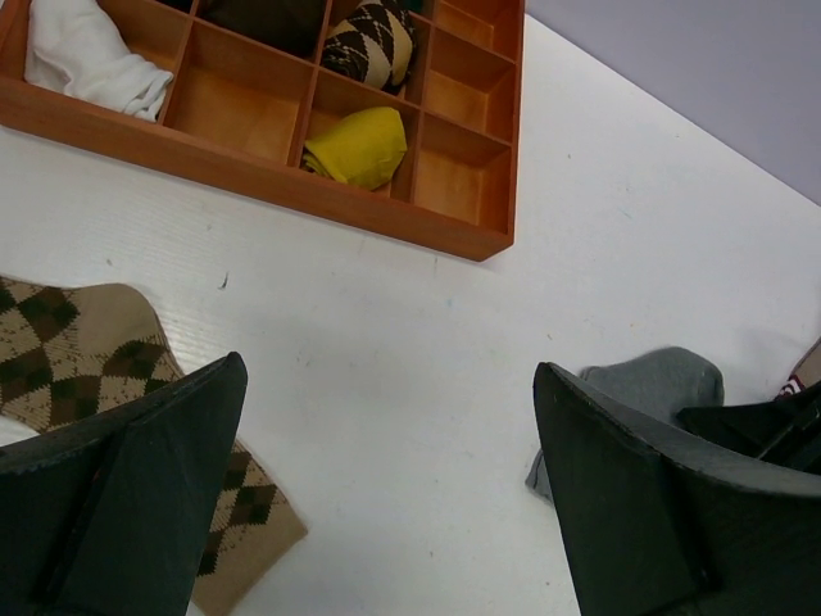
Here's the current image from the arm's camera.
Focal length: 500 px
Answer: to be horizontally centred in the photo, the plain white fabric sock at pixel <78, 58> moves right.
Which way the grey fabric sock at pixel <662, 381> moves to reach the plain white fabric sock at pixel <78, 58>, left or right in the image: left.
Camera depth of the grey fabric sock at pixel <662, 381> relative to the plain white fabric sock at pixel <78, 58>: farther.
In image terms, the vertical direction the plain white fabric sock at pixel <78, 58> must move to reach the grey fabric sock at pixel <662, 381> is down.
